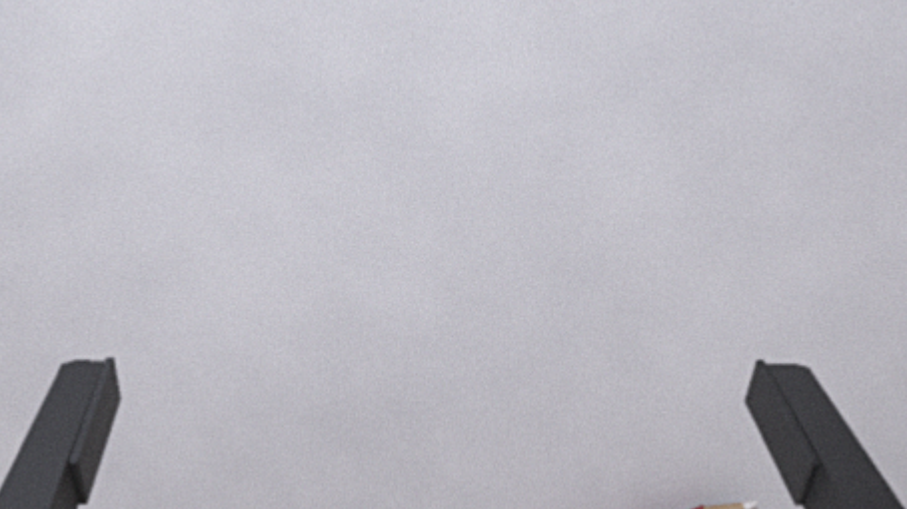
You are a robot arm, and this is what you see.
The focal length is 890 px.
distance left right from fingers to pixel (x=830, y=46)? Reply in plain English.
Answer:
Seen from the wrist camera, pixel (x=830, y=46) is offset from the fingertips by 83 millimeters right.
In the direction the gripper is pointing, how far off is pixel (x=830, y=46)? Reply in plain English.
Answer:
The along-axis distance from the fingertips to pixel (x=830, y=46) works out to 58 millimeters.
